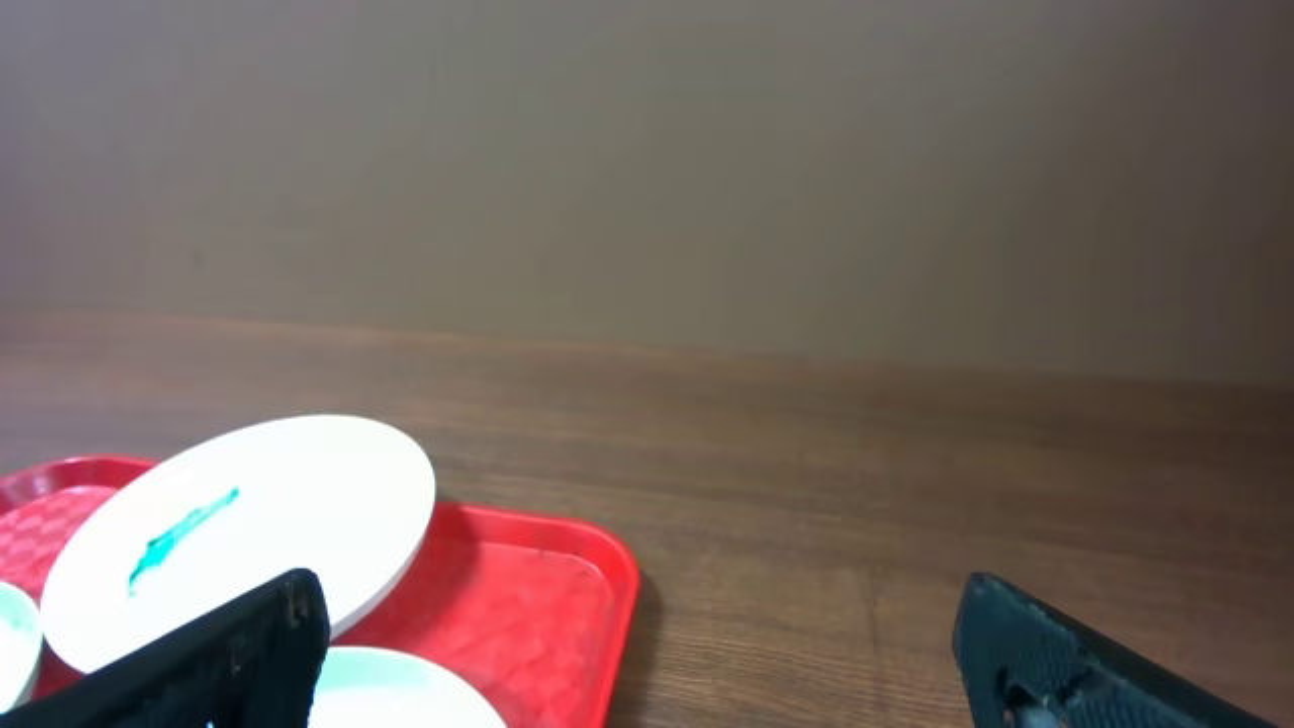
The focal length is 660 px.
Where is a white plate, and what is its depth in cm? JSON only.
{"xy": [326, 512], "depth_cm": 38.6}
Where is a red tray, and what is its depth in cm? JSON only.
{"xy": [510, 603], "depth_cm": 33.5}
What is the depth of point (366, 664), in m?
0.277
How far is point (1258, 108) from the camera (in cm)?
46.8
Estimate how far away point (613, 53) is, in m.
0.523
